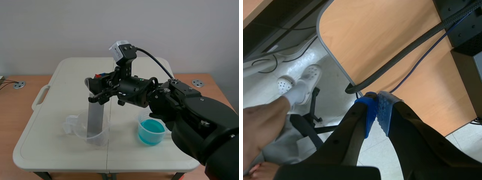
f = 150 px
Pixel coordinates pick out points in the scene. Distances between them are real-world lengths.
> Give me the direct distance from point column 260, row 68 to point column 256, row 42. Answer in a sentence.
Measured in 3D, the distance from point column 260, row 68 to point column 256, row 42 is 0.459 m.
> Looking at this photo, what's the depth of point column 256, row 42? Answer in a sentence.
The depth at point column 256, row 42 is 0.487 m.
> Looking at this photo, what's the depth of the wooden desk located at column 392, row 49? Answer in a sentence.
The depth of the wooden desk located at column 392, row 49 is 0.341 m.
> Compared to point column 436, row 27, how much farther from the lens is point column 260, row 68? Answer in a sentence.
Relative to point column 436, row 27, point column 260, row 68 is further back by 0.579 m.
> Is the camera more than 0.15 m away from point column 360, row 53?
yes
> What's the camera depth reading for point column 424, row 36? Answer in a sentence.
The z-distance from the camera to point column 424, row 36 is 0.299 m.
